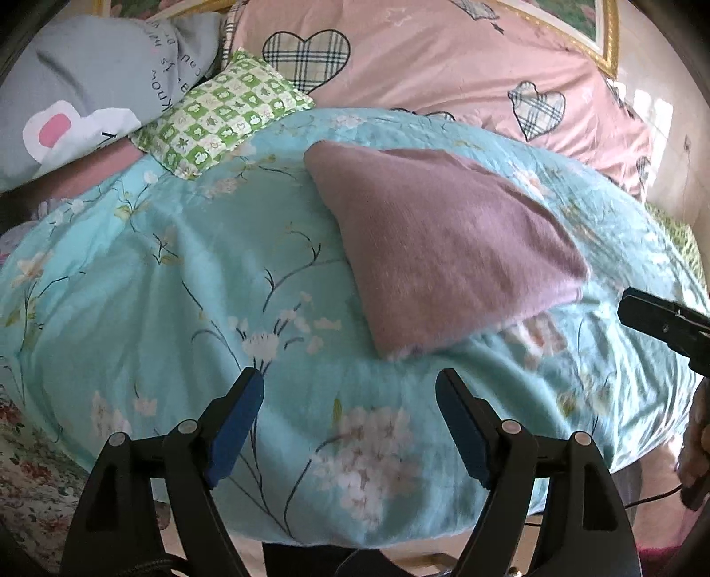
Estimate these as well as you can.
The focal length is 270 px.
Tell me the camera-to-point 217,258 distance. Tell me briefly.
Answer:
Approximately 8.7 inches.
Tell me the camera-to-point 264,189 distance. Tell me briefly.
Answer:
Approximately 12.6 inches.
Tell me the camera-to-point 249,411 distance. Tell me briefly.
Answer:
Approximately 3.6 inches.
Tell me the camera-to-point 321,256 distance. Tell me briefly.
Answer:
Approximately 9.1 inches.
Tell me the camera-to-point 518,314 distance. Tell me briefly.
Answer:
Approximately 6.9 inches.
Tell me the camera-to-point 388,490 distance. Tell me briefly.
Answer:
Approximately 5.2 inches.
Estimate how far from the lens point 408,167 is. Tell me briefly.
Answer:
9.5 inches from the camera.
